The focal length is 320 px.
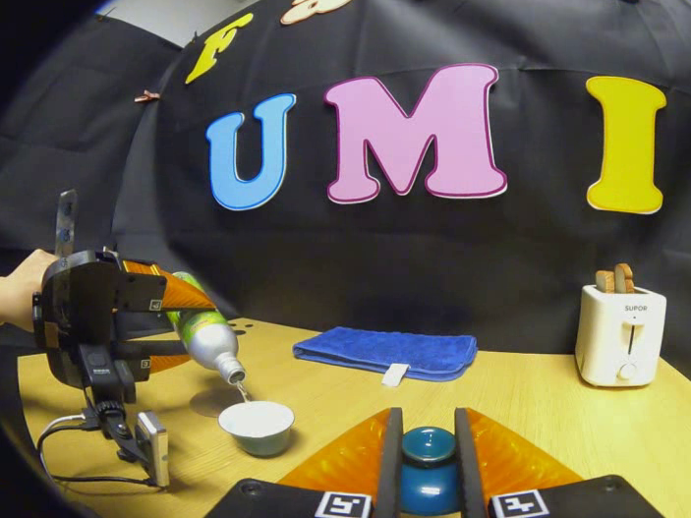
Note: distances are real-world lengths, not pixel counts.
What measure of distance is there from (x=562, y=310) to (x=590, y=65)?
22.44 inches

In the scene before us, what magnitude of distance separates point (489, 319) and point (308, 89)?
0.767m

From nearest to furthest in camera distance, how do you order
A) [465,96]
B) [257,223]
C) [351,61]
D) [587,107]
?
1. [587,107]
2. [465,96]
3. [351,61]
4. [257,223]

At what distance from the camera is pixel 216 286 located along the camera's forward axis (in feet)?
3.324

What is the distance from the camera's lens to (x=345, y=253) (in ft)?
2.411

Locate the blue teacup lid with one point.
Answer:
[428, 473]

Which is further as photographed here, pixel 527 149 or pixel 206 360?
pixel 527 149

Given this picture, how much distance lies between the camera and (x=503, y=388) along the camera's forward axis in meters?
0.414

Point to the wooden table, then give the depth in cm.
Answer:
(631,443), 17.1 cm

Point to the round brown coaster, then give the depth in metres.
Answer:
(216, 401), 0.411 metres

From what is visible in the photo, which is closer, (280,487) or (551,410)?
(280,487)

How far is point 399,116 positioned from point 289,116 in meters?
0.313

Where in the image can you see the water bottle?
(201, 330)

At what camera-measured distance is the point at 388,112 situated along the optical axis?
602 mm

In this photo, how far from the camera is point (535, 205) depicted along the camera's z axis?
488mm

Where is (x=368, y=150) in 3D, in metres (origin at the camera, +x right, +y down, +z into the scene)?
(0.038, -0.265, 0.650)

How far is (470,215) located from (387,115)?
300 millimetres

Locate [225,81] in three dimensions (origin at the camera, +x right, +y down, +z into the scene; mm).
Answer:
(-463, -680, 869)

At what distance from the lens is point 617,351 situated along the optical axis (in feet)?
0.965

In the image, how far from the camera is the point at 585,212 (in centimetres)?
43.3

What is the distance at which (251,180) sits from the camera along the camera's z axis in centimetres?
83.2
